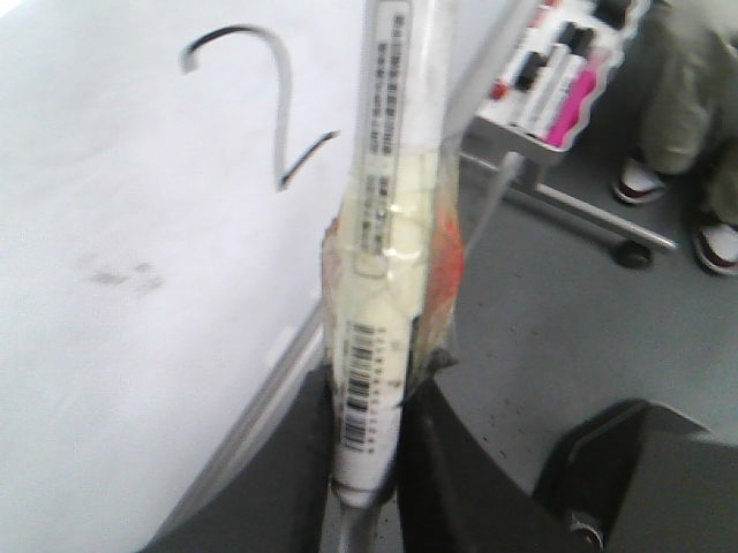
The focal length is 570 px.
Seen from the camera, the white marker @ (x=386, y=230) lies at a depth of 91 mm.
The point at (x=713, y=244) is at a depth of 1102 mm.
Of the point at (x=526, y=113) and the point at (x=687, y=323), the more remote from the camera is the point at (x=687, y=323).
Looking through the camera, the point at (x=284, y=419) is about 92 mm away.
